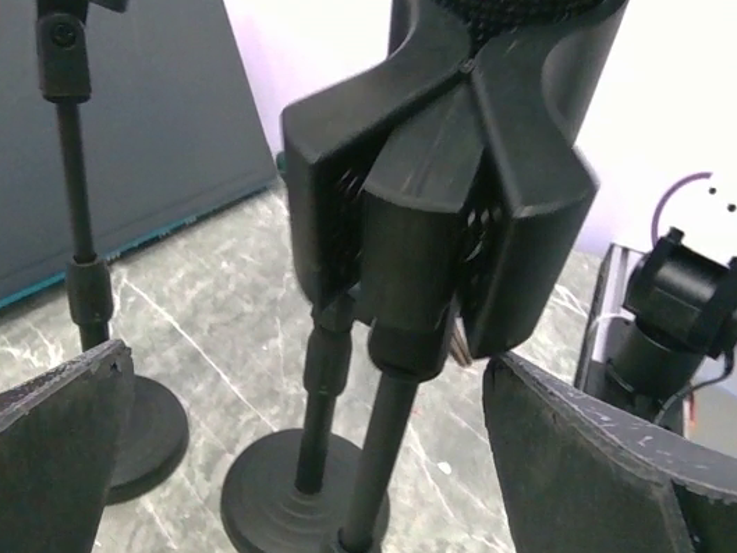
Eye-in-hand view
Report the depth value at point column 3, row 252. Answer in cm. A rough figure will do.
48 cm
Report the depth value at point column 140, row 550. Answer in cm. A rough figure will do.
34 cm
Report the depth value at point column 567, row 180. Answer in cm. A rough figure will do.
9 cm
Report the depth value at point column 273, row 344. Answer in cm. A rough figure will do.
52 cm
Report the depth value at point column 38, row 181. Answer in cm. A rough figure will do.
50 cm
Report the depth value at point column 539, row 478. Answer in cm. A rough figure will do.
11 cm
